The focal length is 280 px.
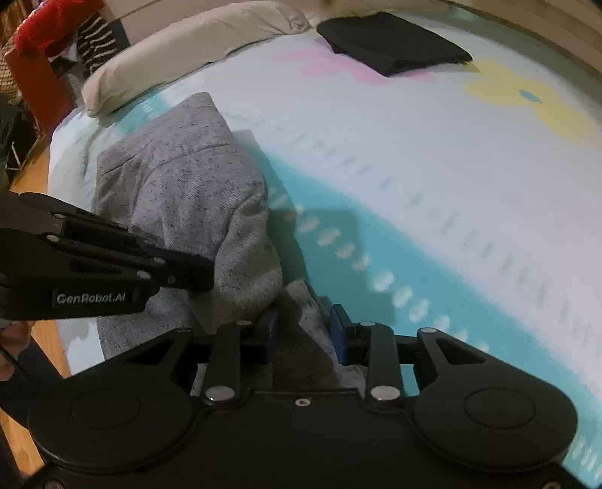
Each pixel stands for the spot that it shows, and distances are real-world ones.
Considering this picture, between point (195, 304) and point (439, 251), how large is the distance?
0.167 meters

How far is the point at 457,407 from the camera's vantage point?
1.88 inches

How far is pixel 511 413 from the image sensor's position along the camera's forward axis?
42mm

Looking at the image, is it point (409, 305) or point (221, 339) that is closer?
point (221, 339)

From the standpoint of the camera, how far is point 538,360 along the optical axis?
132mm

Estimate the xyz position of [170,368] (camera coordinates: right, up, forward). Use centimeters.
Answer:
(-3.7, -3.1, 6.4)

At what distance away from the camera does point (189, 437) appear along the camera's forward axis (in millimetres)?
41

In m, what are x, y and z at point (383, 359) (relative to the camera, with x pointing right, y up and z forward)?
(0.022, -0.031, 0.075)

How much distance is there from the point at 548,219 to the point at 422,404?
0.244 meters

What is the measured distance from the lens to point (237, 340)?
8.5 centimetres

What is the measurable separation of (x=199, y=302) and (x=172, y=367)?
0.307 ft

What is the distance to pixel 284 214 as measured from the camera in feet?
0.736

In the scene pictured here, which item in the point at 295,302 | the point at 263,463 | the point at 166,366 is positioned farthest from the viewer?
the point at 295,302

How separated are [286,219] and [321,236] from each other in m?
0.033

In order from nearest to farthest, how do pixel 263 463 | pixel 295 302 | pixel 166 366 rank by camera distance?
pixel 263 463 → pixel 166 366 → pixel 295 302

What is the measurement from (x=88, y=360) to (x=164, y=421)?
214 mm

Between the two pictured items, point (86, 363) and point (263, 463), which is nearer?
point (263, 463)

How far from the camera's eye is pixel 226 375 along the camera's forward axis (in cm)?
6.4

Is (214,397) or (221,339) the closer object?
(214,397)

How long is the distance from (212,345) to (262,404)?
3.4cm

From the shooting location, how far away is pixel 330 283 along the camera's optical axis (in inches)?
7.55

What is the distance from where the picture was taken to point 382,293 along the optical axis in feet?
0.601

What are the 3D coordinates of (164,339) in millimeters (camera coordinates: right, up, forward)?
(-50, -30, 85)
